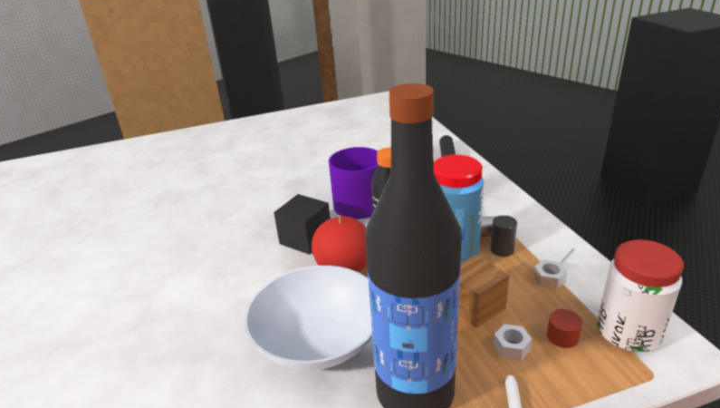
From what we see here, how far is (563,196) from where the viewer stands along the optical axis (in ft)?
7.069

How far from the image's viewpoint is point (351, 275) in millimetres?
606

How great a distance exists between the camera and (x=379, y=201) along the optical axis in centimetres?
40.2

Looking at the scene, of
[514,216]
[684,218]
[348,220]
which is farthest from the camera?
[684,218]

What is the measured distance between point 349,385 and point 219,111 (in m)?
1.755

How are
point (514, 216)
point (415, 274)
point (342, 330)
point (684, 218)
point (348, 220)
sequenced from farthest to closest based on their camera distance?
point (684, 218), point (514, 216), point (348, 220), point (342, 330), point (415, 274)

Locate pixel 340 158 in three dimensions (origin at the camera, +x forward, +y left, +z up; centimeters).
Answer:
(80.2, 2.9, 6.9)

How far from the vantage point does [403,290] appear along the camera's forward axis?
15.88 inches

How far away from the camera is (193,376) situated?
54.8cm

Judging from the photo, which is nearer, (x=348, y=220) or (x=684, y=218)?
(x=348, y=220)

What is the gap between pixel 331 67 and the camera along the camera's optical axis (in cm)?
207.1

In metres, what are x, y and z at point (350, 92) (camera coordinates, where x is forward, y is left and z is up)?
(2.929, 0.055, 0.615)

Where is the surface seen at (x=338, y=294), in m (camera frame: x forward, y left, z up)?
(0.614, 0.025, -0.104)

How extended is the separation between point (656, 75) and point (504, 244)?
5.092ft

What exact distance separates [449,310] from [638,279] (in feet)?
0.650

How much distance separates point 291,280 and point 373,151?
264 millimetres

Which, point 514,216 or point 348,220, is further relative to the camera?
point 514,216

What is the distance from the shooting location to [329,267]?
2.022ft

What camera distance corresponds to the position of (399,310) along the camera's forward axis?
16.36 inches

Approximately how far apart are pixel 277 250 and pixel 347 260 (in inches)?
5.41

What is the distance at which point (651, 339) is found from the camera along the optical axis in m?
0.521

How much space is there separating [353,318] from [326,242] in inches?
3.79
